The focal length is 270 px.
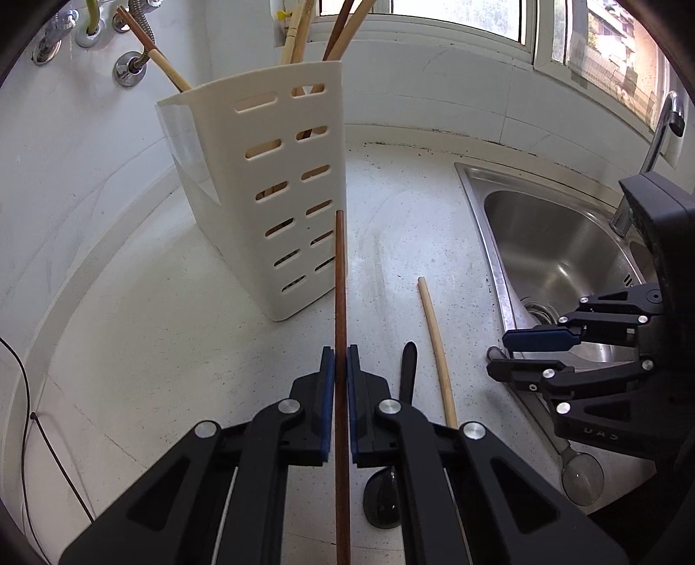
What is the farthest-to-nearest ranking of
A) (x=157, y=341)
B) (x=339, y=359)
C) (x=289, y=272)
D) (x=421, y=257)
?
1. (x=421, y=257)
2. (x=157, y=341)
3. (x=289, y=272)
4. (x=339, y=359)

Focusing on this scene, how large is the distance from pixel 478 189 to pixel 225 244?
36.4 centimetres

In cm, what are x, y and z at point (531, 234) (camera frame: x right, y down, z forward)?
(35.3, -10.8, 40.5)

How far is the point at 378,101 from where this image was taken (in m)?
0.397

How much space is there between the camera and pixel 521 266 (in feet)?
1.429

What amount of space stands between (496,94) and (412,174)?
0.848 feet

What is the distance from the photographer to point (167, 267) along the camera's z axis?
247 millimetres

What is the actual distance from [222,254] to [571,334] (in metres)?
0.304

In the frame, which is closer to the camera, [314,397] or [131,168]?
[314,397]

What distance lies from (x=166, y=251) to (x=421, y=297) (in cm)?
28.5

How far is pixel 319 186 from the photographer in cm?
14.3

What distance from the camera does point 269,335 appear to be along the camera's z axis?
0.193 meters

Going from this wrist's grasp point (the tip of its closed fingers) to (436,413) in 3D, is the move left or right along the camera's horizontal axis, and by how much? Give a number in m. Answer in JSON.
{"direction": "right", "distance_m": 0.059}

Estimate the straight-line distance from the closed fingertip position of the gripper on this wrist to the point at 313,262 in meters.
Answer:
0.076

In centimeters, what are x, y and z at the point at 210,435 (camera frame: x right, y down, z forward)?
(-3.8, 4.1, 6.1)

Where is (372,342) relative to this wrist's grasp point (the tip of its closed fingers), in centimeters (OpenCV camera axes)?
(2.1, 0.2, 5.7)

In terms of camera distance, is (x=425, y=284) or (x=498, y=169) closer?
(x=425, y=284)

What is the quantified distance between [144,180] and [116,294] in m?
0.207

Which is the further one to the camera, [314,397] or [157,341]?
[157,341]

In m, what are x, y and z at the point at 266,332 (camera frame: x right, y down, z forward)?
(-0.058, 0.031, 0.195)

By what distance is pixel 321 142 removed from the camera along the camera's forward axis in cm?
12.4

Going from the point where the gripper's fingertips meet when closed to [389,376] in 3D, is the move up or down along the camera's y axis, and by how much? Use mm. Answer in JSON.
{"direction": "down", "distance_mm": 22}

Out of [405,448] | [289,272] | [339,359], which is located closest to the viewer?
[405,448]

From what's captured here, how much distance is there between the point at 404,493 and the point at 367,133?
0.522 meters

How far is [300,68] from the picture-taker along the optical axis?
3.46 inches

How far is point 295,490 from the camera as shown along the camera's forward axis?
123mm

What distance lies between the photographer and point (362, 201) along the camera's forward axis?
1.009ft
